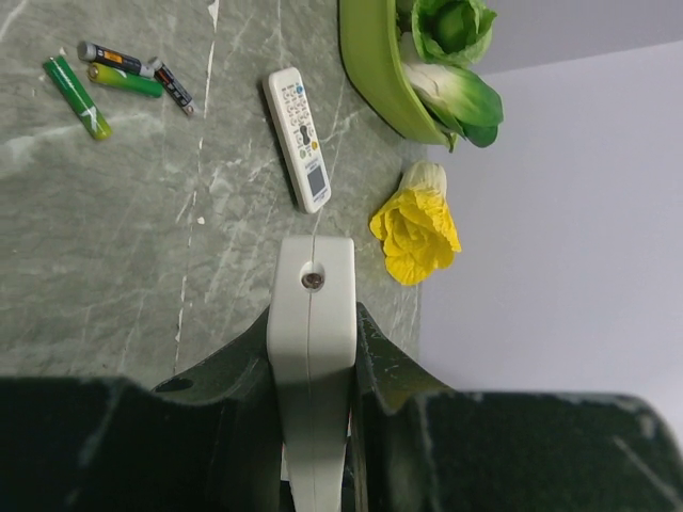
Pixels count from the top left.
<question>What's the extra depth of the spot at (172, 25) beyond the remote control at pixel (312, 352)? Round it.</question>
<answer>approximately 19 centimetres</answer>
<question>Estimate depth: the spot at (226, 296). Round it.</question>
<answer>approximately 33 centimetres</answer>
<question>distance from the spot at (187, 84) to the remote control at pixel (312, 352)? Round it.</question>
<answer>approximately 27 centimetres</answer>
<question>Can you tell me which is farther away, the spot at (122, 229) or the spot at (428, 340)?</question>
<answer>the spot at (428, 340)</answer>
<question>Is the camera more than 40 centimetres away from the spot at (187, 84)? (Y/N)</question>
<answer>N</answer>
